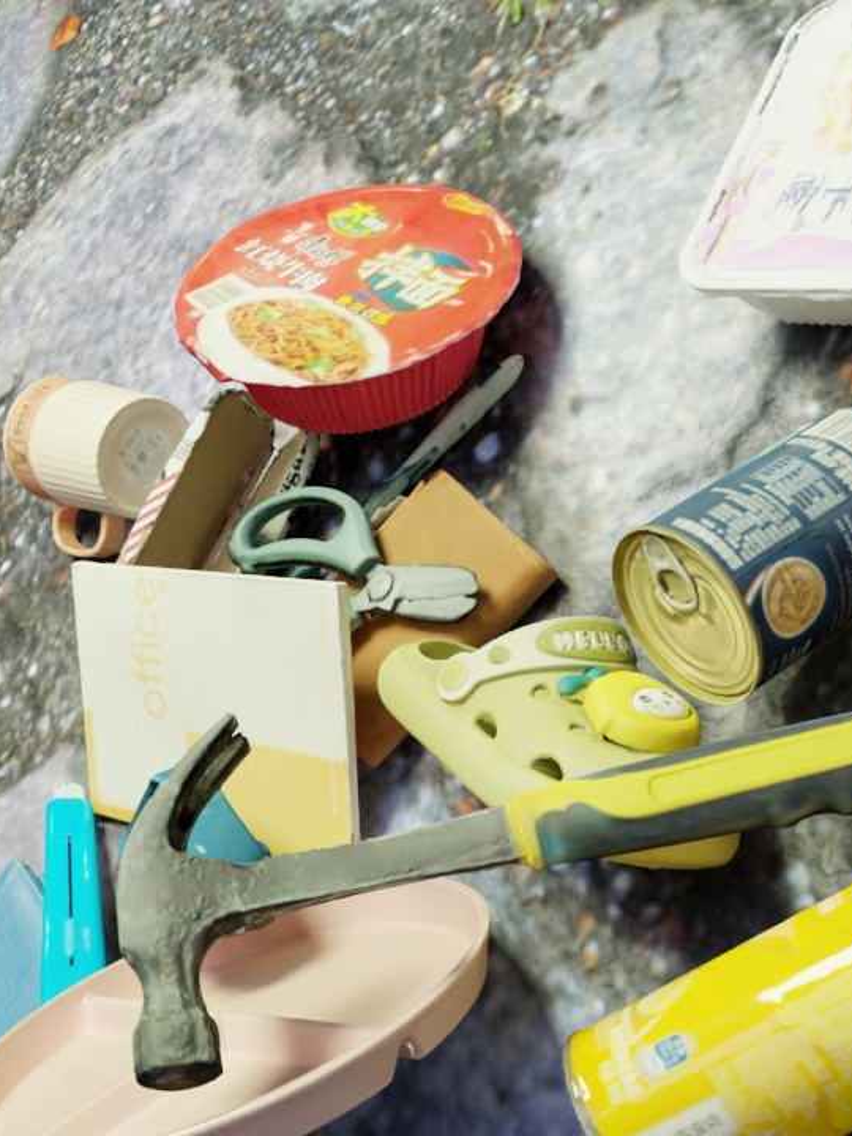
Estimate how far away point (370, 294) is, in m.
0.772
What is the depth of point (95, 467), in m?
0.897
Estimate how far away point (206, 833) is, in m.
0.656
